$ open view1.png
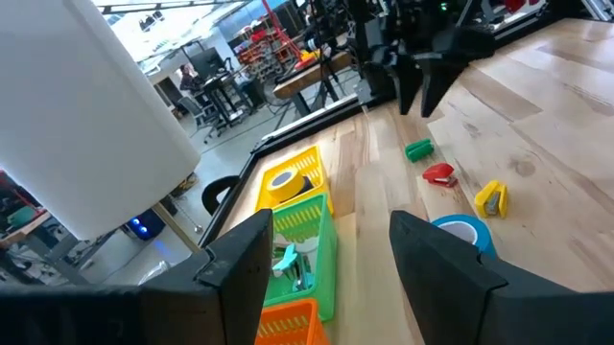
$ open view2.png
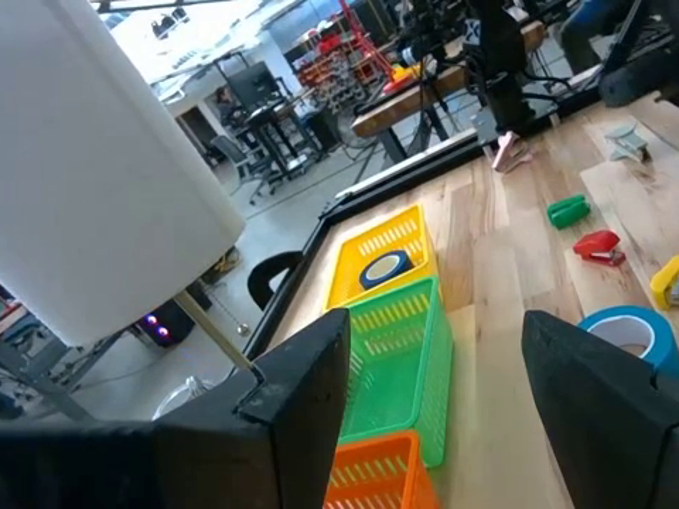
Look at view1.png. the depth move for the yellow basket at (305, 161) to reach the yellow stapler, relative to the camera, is closer
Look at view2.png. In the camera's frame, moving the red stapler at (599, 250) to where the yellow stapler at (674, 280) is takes 2 centimeters right, 2 centimeters down and 7 centimeters back.
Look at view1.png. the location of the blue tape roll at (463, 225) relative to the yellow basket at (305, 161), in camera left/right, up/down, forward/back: 15 centimeters right, 7 centimeters down and 27 centimeters back
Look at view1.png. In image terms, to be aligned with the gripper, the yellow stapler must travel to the left.
